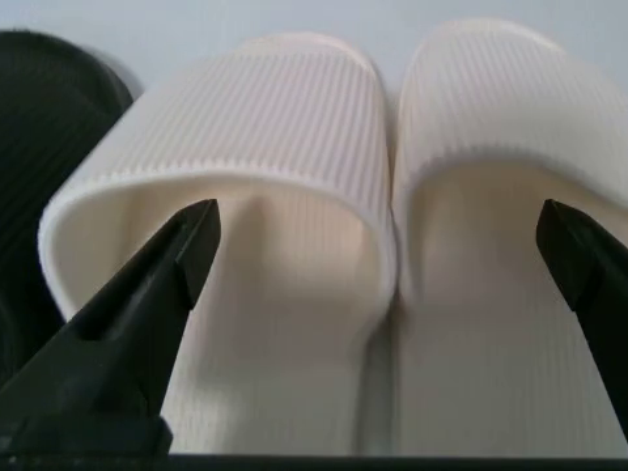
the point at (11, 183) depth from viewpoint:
134 mm
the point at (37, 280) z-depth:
123 mm
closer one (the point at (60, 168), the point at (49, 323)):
the point at (49, 323)
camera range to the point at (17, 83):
170 mm
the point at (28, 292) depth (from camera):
120 mm
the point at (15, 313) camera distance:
117 mm
